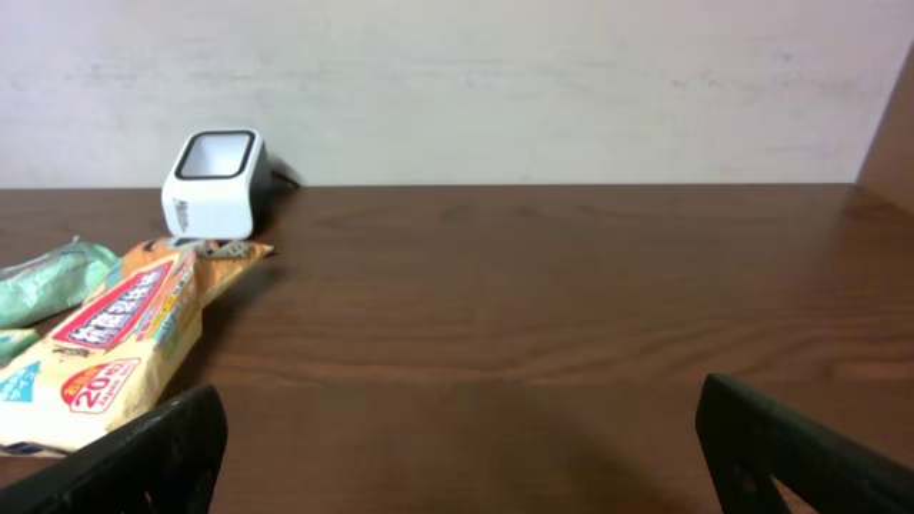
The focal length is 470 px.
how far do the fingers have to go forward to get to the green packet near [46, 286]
9.9 inches

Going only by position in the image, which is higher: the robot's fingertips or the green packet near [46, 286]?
the green packet near [46, 286]

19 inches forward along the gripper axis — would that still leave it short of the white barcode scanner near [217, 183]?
no

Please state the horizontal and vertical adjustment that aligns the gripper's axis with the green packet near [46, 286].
left: 13.0 inches / down: 4.1 inches

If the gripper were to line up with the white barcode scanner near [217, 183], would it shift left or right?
left

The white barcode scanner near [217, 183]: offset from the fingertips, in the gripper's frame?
left: 9.3 inches / down: 2.2 inches / forward: 14.8 inches

